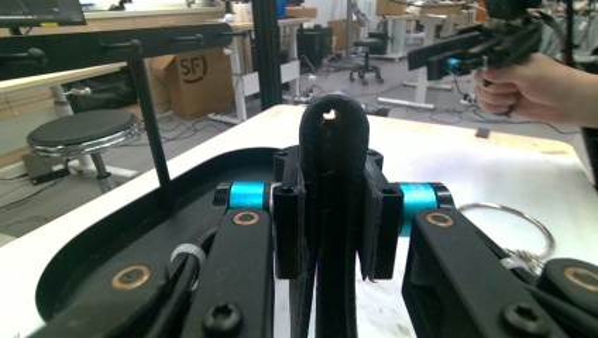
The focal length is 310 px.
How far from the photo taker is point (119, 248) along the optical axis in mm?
297

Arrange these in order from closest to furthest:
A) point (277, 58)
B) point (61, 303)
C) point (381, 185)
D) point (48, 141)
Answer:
point (381, 185) → point (61, 303) → point (48, 141) → point (277, 58)

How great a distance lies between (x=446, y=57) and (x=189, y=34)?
27.5 cm

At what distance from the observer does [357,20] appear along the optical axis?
163.77 inches

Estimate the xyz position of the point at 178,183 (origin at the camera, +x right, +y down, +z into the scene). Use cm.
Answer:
(-14.3, 1.9, 36.5)

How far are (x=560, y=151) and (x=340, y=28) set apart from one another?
4175 mm

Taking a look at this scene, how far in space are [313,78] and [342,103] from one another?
3781mm

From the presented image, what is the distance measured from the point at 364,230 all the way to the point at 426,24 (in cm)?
275.9

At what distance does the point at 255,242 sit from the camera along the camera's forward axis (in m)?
0.065

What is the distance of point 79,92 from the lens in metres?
1.601

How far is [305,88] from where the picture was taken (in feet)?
10.909

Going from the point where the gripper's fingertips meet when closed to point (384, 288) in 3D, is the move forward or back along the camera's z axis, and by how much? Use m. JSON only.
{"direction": "forward", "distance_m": 0.136}

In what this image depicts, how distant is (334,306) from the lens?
9.4cm

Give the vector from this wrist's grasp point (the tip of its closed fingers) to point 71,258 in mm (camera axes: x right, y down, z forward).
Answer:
(-207, 72, 150)

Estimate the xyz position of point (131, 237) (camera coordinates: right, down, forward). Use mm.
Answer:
(-169, 71, 309)

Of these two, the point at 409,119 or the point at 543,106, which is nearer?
the point at 543,106

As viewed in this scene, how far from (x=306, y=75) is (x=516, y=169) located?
3.517 metres

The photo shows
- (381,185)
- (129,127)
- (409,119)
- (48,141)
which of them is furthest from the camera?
(409,119)

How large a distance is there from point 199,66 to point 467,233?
2.629 m

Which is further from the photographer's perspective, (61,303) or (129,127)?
(129,127)

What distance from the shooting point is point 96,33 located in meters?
0.238

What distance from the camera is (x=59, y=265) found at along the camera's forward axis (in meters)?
0.251

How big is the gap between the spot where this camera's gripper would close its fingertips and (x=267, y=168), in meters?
0.318

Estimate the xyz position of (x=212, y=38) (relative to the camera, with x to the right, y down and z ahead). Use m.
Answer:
(-0.095, -0.143, 0.337)

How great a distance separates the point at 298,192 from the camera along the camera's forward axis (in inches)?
3.19

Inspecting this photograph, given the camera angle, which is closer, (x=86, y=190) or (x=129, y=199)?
(x=129, y=199)

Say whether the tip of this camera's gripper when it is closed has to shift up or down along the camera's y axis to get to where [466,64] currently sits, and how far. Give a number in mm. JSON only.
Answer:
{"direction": "up", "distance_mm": 117}
